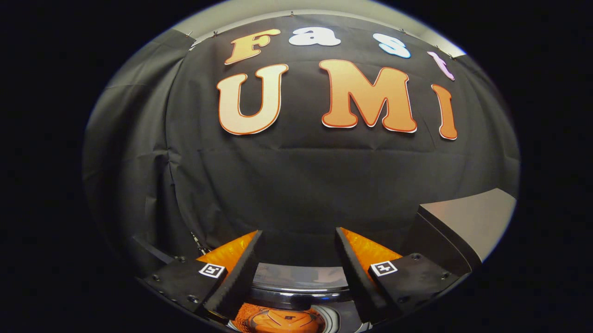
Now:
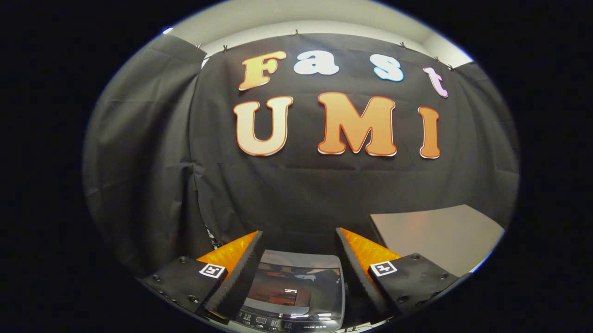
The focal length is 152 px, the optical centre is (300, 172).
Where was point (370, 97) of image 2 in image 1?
[380, 67]
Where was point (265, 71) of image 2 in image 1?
[255, 45]
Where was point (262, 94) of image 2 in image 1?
[251, 66]
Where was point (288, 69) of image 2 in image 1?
[282, 42]
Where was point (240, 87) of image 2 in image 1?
[226, 62]
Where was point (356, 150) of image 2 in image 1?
[370, 123]
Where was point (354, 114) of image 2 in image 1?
[364, 83]
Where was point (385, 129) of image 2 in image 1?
[402, 101]
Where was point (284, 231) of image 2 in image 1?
[280, 232]
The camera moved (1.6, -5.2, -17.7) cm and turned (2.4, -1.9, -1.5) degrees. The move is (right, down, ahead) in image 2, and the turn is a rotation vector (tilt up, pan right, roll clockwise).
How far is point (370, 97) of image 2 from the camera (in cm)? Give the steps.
Match in image 1: (380, 67)
Lens distortion: too large to triangulate
Depth: about 59.0 cm
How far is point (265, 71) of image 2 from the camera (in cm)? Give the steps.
Match in image 1: (255, 45)
Lens distortion: too large to triangulate
Depth: about 67.7 cm
